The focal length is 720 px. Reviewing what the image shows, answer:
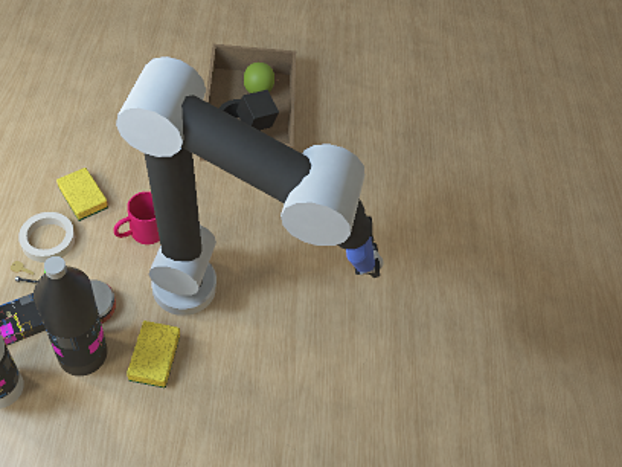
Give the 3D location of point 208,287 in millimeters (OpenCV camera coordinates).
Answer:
(-196, 103, 1363)

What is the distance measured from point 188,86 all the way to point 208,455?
0.634 metres

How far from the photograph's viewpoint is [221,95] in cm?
168.5

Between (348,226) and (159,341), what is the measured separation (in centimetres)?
52.7

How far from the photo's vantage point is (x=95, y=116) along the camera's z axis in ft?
5.267

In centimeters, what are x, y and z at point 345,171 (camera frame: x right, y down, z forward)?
(4.5, -8.2, 94.5)

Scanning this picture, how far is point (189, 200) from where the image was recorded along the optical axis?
112.3cm

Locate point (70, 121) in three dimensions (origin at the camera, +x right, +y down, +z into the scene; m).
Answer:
(-0.544, -0.254, 1.589)

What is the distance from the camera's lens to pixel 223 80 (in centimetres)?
171.3

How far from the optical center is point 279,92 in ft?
5.619

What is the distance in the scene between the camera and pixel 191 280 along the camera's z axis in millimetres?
1255

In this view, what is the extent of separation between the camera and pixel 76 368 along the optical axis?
1245 mm

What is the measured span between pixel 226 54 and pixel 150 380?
2.678 feet

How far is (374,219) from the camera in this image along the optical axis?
5.061 ft

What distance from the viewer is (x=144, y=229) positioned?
1392 mm
